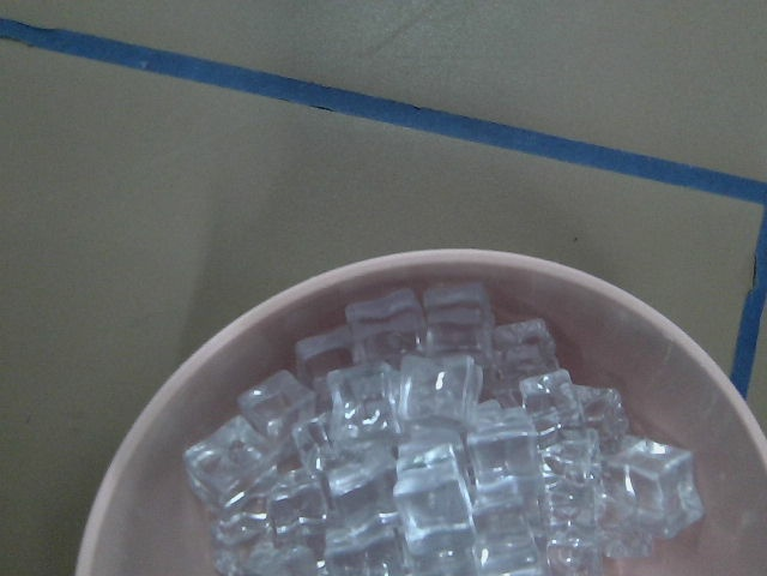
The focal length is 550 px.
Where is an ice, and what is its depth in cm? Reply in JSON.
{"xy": [387, 324], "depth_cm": 18.8}
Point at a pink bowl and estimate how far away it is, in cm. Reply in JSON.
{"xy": [148, 527], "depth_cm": 17.3}
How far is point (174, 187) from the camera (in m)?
0.24
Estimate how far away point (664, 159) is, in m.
0.25
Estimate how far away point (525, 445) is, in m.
0.19
